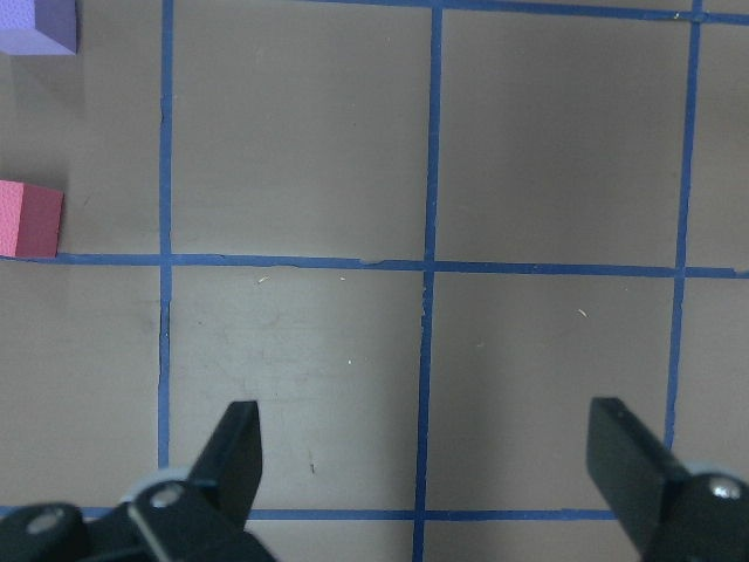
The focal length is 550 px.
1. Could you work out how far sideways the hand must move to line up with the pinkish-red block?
0.305m left, more or less.
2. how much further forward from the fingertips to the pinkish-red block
The pinkish-red block is 0.290m ahead.
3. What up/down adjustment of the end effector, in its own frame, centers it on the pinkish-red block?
Go 0.037m up.
